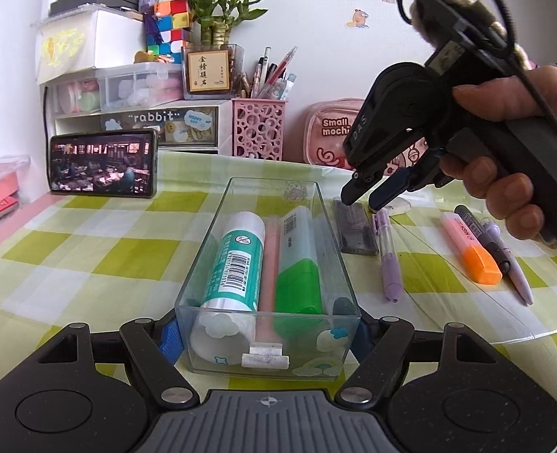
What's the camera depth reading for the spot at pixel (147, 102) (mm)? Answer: The spot at pixel (147, 102) sits 292 millimetres from the camera.
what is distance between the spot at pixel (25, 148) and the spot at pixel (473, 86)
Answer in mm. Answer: Going straight from the spot at pixel (25, 148) to the spot at pixel (473, 86) covers 655 millimetres.
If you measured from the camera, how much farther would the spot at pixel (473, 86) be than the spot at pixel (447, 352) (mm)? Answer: The spot at pixel (473, 86) sits deeper in the scene than the spot at pixel (447, 352), by 45 millimetres.
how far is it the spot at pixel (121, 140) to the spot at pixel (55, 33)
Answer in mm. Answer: The 3D distance between the spot at pixel (121, 140) and the spot at pixel (55, 33) comes to 159 millimetres.
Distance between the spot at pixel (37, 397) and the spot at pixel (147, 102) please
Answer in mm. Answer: Measured point to point, the spot at pixel (37, 397) and the spot at pixel (147, 102) are 316 millimetres apart.
